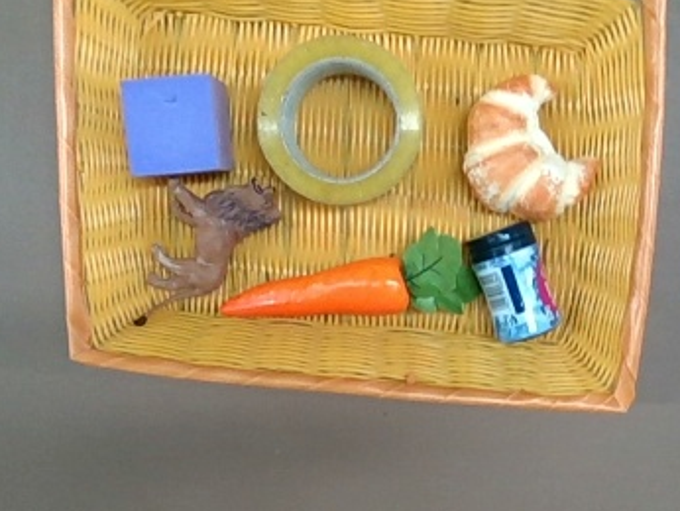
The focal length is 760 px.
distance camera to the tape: 0.508 m
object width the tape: 0.110 m
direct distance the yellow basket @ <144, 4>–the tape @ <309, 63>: 0.129 m
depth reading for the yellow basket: 0.527 m
